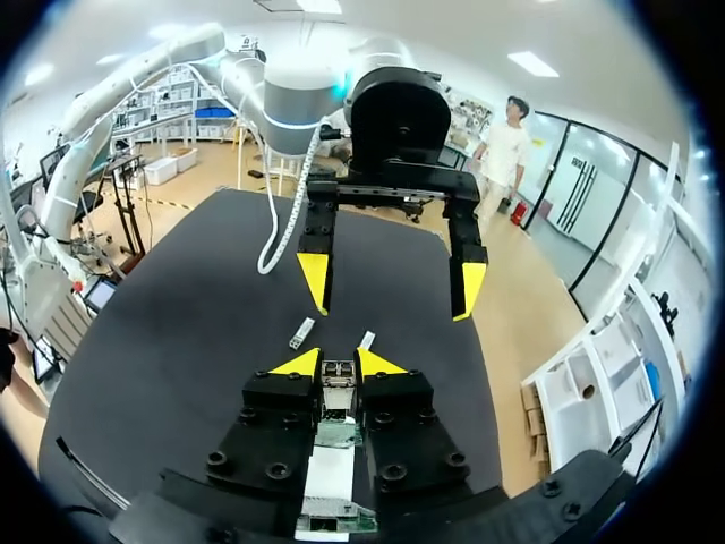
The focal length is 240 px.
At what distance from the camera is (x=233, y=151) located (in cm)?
314.6

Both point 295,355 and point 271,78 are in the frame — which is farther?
point 295,355

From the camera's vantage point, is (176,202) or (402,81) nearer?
(402,81)

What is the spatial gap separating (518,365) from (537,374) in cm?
21.0

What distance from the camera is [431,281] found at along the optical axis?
19.46 inches

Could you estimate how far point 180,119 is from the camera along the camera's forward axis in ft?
7.236

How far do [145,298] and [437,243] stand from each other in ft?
2.274

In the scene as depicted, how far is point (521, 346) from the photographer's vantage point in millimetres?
1344

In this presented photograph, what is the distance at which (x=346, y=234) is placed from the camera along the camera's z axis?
0.564 m

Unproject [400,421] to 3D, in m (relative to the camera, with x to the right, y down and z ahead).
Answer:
(0.018, 0.052, 0.065)

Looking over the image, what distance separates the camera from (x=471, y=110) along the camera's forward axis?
10.391 feet

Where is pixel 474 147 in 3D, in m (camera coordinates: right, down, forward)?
(2.349, -2.134, 3.579)

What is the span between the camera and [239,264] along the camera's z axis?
416mm

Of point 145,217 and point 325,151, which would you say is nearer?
point 145,217

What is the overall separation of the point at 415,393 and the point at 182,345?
1.079 feet

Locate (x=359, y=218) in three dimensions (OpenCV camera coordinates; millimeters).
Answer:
(36, -123, 637)

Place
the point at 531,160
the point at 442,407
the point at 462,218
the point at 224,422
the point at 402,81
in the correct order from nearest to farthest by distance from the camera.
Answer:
the point at 402,81 → the point at 462,218 → the point at 224,422 → the point at 442,407 → the point at 531,160

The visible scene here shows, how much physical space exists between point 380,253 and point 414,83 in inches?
17.23

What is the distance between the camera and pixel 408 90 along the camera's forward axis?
0.360 ft

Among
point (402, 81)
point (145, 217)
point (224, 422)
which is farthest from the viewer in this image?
point (145, 217)

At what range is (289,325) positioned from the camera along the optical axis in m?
0.344

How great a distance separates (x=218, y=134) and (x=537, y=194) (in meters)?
5.787

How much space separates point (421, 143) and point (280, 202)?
1.747 ft
